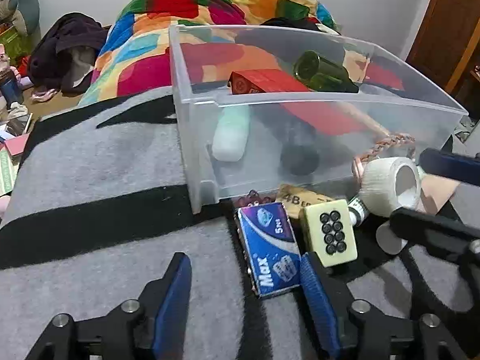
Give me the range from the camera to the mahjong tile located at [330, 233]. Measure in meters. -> roughly 0.124 m
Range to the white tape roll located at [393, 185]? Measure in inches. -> roughly 5.0 in
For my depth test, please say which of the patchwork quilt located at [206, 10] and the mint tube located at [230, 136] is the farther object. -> the patchwork quilt
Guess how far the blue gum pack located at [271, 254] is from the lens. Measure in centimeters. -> roughly 12.5 cm
